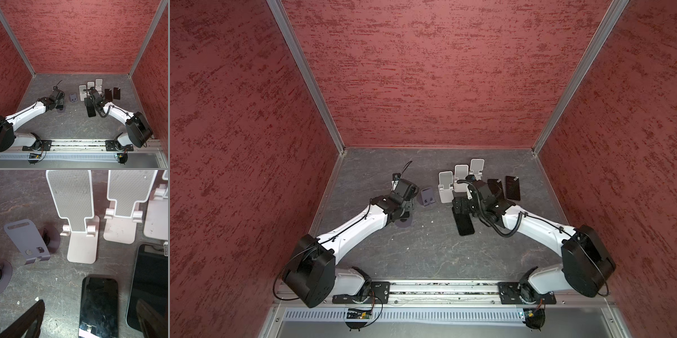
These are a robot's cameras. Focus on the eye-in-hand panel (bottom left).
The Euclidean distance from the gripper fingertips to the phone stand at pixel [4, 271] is 27 cm.
